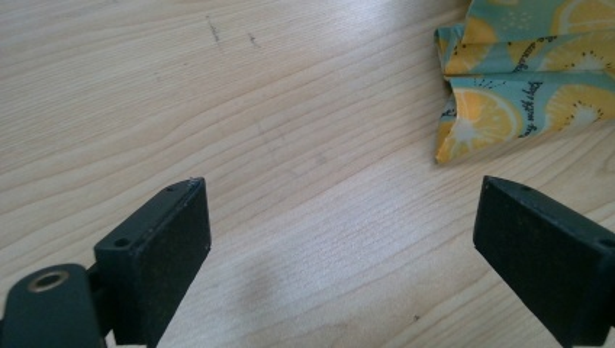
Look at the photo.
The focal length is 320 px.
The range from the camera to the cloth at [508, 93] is 14.7 centimeters.
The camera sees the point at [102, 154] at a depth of 16.8 centimeters.
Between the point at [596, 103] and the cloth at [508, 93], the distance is 4.5 centimeters.
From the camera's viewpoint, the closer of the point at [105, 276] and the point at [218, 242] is the point at [105, 276].
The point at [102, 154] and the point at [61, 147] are 2.5 centimeters apart.
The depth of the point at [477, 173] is 15.2 centimeters.
